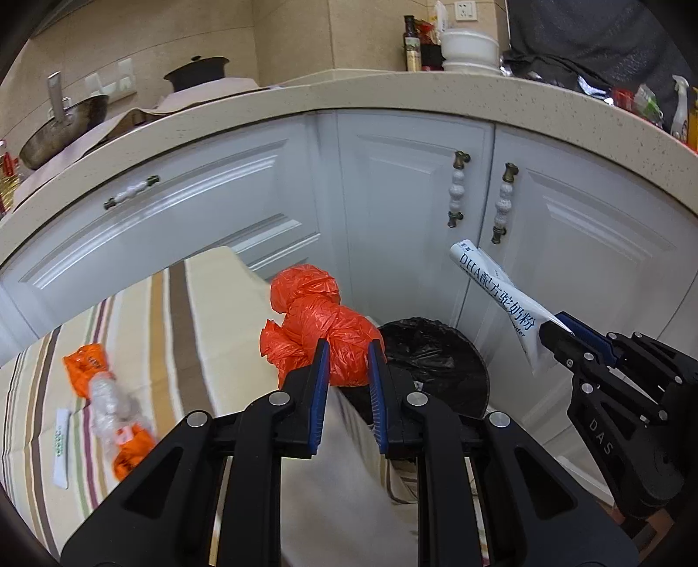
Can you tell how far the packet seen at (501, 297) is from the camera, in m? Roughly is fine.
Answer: about 0.17 m
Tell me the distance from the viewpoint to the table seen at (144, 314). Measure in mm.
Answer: about 262 mm
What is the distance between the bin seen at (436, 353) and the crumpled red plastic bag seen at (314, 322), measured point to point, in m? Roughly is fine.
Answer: about 0.45 m
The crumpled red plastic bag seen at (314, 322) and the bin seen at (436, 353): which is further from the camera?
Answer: the bin
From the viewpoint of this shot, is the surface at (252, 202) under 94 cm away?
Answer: yes
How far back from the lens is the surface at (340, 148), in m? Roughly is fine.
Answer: about 0.53 m
